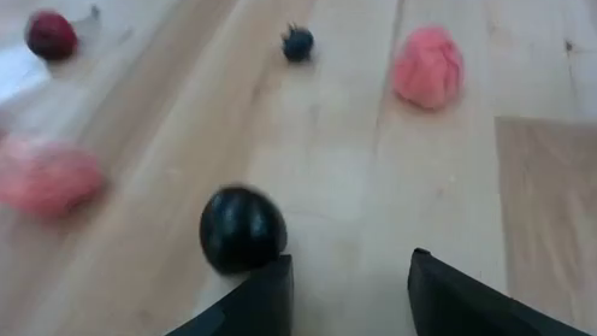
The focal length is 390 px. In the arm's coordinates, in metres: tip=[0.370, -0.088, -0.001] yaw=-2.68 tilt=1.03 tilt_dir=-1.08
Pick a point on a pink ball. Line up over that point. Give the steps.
Pink ball: at (430, 59)
Spot straight below the gripper: (347, 284)
Error right in the image: about 0.034 m
Error up in the image: about 0.079 m
Image right, in the arm's axes = (cos(yaw), sin(yaw)) = (cos(-2.68), sin(-2.68)) = (-0.895, -0.445)
Image up, in the arm's axes = (-sin(yaw), cos(yaw)) = (0.445, -0.895)
Move = error right * image right + error up * image up = 0.034 * (-0.895, -0.445) + 0.079 * (0.445, -0.895) = (0.005, -0.086) m
New position = tip + move = (0.370, -0.088) + (0.005, -0.086) = (0.375, -0.174) m
Length of the move = sqrt(0.005^2 + (-0.086)^2) = 0.086 m
Already lined up (within 0.02 m)? 0.086 >= 0.02, so no
